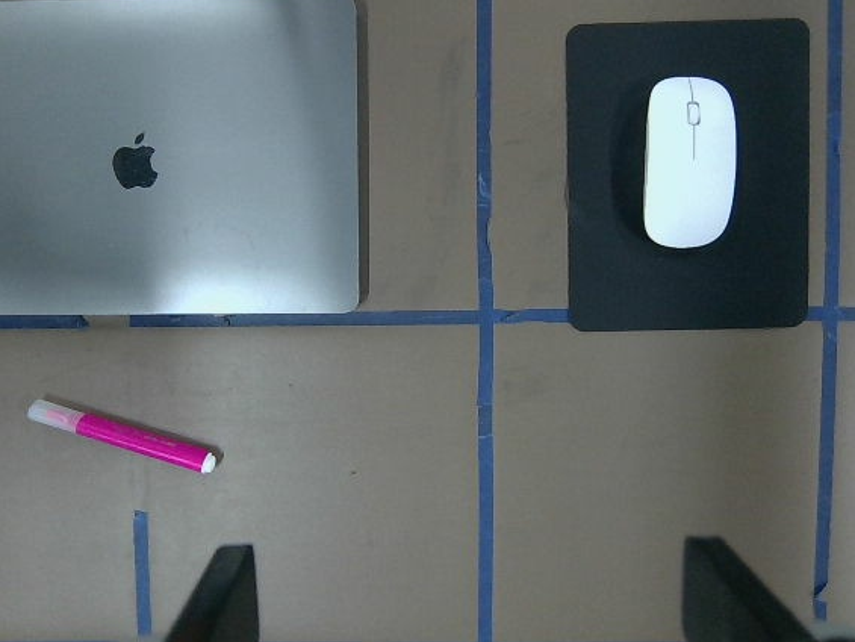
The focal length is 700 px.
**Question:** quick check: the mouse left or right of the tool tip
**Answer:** right

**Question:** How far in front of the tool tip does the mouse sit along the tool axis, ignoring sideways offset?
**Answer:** 12.4 inches

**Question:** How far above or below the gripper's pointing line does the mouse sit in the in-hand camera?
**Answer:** 5.6 inches up

